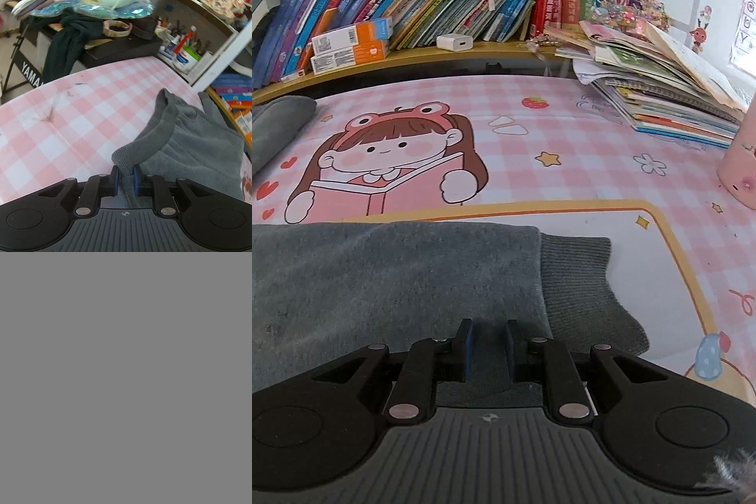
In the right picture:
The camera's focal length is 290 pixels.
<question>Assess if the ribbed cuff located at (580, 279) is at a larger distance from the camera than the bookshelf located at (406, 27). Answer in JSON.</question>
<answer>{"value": false}</answer>
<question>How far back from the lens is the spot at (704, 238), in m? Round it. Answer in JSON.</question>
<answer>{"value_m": 0.23}</answer>
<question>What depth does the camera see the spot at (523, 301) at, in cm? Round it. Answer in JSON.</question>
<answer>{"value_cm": 15}</answer>
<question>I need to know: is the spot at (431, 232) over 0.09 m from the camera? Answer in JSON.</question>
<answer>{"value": true}</answer>
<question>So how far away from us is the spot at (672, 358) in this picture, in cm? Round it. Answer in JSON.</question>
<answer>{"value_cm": 16}</answer>
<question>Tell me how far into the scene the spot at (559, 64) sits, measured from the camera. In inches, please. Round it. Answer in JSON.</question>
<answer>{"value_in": 17}</answer>
